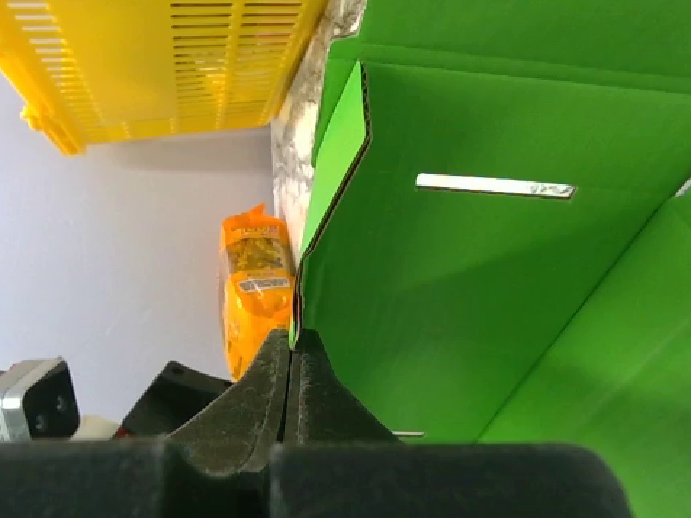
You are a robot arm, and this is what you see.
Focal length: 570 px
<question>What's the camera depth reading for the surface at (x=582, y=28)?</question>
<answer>About 10 centimetres.</answer>
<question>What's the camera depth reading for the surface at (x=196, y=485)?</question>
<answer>About 4 centimetres.</answer>
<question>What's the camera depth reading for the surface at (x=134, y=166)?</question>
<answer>About 70 centimetres.</answer>
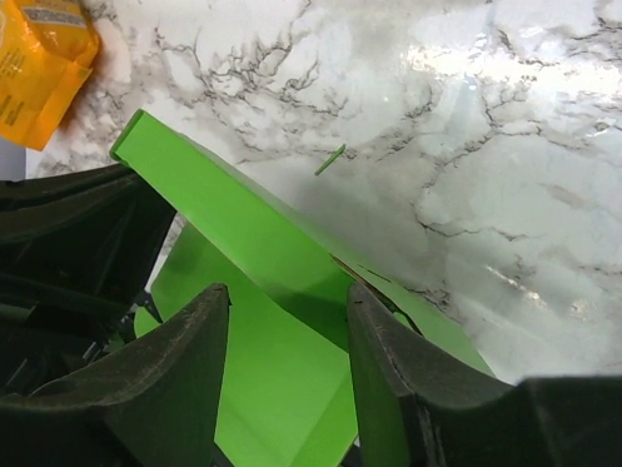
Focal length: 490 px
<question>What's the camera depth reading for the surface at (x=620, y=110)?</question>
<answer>About 20 centimetres.</answer>
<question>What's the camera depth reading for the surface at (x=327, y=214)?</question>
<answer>About 30 centimetres.</answer>
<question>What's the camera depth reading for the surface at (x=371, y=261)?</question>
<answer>About 28 centimetres.</answer>
